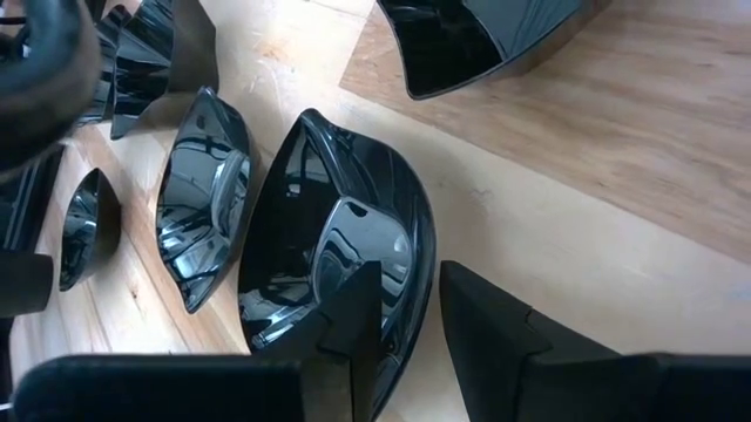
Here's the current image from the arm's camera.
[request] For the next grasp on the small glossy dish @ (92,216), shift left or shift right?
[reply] left
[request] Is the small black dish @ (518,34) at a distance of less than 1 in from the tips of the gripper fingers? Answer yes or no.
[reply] no
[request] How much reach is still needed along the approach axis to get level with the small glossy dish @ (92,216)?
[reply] 7.7 in
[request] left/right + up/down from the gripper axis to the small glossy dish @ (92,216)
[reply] left by 9.8 in; down by 2.1 in
